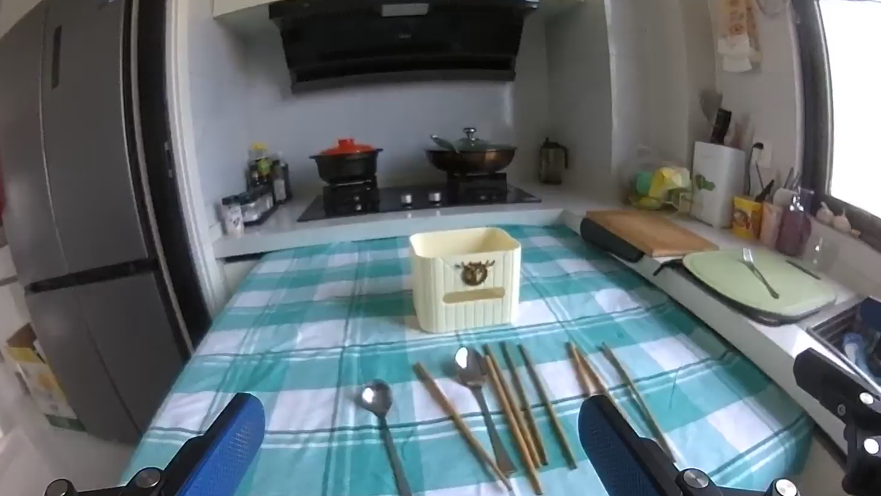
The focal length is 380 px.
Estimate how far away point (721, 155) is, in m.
0.76
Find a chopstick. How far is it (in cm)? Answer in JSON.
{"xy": [481, 454], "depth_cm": 35.1}
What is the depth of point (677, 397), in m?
0.38
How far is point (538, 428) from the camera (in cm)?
38.0
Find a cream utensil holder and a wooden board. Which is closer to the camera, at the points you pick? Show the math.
Cream utensil holder: pixel (464, 273), depth ≈ 54.0 cm
Wooden board: pixel (660, 237), depth ≈ 70.3 cm
Compare the depths: 54.0 < 70.3
Answer: cream utensil holder
